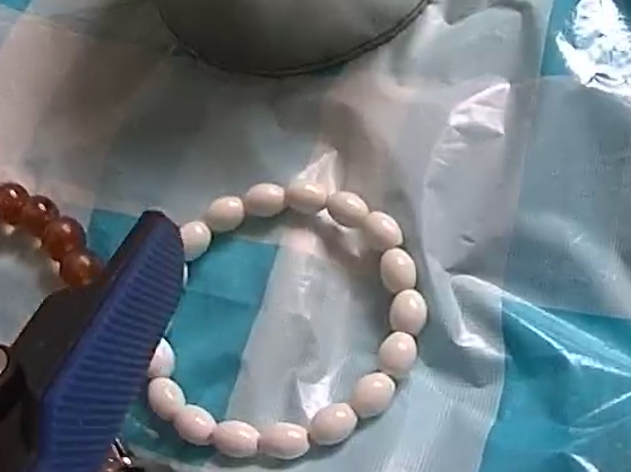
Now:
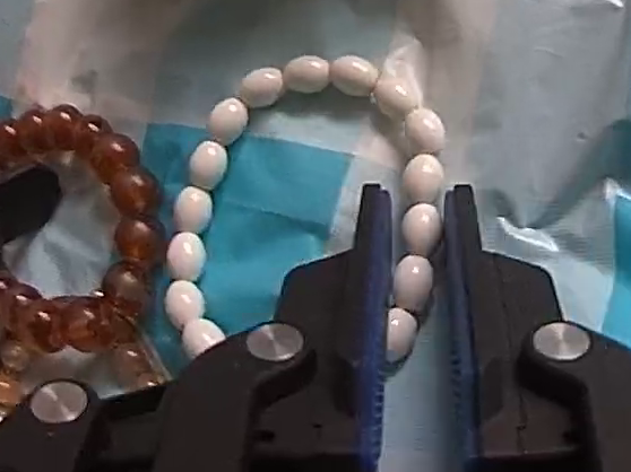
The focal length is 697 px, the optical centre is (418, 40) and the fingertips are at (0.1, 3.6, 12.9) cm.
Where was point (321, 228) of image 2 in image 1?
[252, 308]
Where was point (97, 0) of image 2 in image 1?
[47, 91]
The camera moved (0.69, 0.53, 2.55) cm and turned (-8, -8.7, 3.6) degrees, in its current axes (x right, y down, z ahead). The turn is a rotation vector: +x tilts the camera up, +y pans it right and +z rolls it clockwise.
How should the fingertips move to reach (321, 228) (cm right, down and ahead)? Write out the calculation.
Match in image 1: (252, 308)
Lens distortion: too large to triangulate
Depth ≈ 12.4 cm
Right of the camera ≈ -1.8 cm
Down from the camera ≈ 3.5 cm
From the fingertips = (right, down, depth) - fingertips = (-1.8, 3.5, 12.4) - (0.1, 3.6, 12.9) = (-1.9, -0.1, -0.5) cm
Would closing now pinch that exact spot? yes
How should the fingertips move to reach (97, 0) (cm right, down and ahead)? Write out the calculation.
Match in image 1: (47, 91)
Lens distortion: too large to triangulate
Depth ≈ 17.6 cm
Right of the camera ≈ -8.8 cm
Down from the camera ≈ -1.1 cm
From the fingertips = (right, down, depth) - fingertips = (-8.8, -1.1, 17.6) - (0.1, 3.6, 12.9) = (-8.9, -4.7, 4.7) cm
Would closing now pinch that exact spot? no
